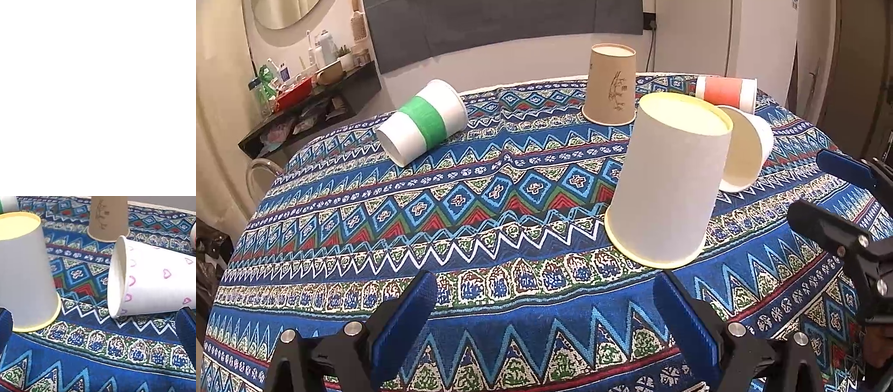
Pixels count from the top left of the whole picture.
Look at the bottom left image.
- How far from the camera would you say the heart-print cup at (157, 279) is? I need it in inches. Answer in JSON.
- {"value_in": 6.6}
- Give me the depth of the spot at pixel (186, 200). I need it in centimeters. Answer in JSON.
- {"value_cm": 99.1}
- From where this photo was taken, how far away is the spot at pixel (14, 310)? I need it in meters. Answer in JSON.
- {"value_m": 0.174}
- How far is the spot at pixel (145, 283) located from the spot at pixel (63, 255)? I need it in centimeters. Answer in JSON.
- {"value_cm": 15.6}
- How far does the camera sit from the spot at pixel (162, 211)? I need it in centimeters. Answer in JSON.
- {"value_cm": 43.8}
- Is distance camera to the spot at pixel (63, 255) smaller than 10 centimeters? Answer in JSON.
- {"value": false}
